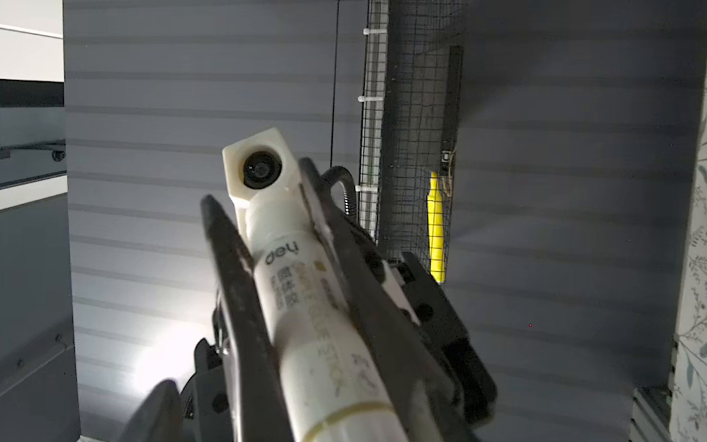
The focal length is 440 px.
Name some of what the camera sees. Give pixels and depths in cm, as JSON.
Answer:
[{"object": "white glue stick", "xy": [322, 357], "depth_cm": 11.6}]

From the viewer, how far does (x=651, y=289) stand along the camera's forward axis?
664 mm

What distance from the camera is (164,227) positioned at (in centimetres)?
74.3

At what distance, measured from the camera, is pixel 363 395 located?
0.362 ft

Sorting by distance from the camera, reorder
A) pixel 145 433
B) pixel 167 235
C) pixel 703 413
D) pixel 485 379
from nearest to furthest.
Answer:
pixel 145 433
pixel 485 379
pixel 703 413
pixel 167 235

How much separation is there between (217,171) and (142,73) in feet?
0.672

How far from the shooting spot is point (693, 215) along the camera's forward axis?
552 mm

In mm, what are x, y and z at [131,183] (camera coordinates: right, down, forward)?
(-396, -63, 734)

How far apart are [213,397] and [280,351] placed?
65 mm

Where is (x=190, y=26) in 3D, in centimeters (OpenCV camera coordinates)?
(-26.9, -29.8, 65.8)

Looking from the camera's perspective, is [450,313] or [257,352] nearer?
[257,352]

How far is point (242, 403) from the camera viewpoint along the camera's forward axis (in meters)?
0.119

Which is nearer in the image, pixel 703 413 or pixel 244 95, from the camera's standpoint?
pixel 703 413

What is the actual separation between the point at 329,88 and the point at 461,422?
61.0 cm

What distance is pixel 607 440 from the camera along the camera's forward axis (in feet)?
2.373

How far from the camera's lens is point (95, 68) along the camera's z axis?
695 millimetres

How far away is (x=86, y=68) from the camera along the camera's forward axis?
0.697m

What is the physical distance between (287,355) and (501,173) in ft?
1.917
